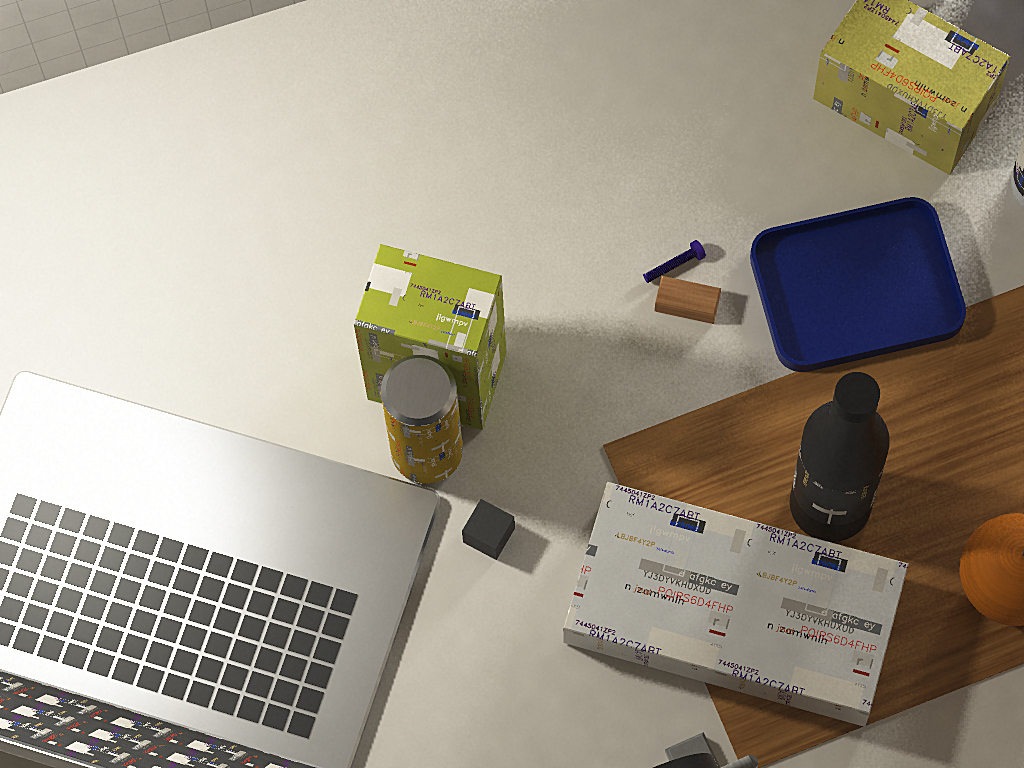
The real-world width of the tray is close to 0.5 feet.
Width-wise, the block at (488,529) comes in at 0.1 feet.
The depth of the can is 7.0 feet.
